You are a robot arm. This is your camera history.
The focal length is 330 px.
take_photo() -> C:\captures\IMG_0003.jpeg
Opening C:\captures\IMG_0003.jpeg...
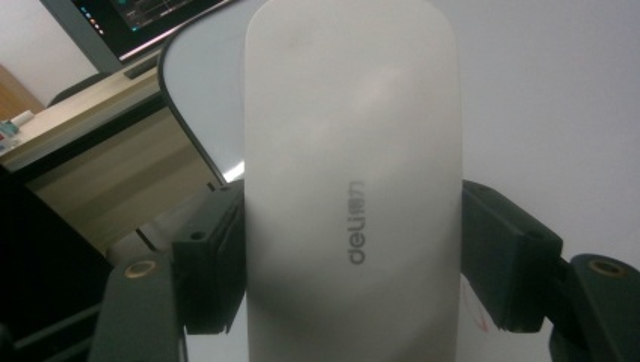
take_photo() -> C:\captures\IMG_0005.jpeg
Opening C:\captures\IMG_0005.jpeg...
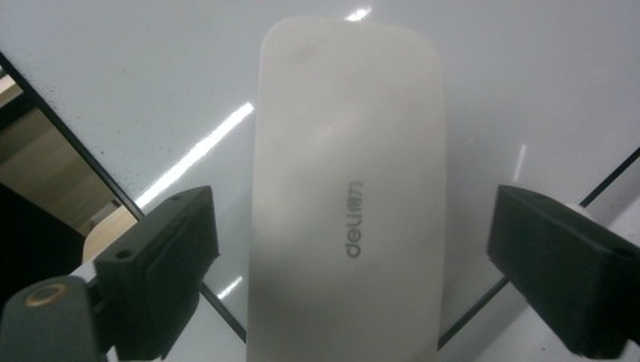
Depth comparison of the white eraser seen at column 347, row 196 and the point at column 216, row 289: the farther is the point at column 216, row 289.
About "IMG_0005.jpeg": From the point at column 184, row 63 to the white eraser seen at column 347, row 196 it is 8.1cm.
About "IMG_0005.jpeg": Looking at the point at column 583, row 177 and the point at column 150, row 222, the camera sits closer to the point at column 150, row 222.
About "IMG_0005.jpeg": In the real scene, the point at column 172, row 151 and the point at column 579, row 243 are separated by 12.2cm, point to point.
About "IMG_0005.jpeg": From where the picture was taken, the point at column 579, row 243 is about 6.5cm away.
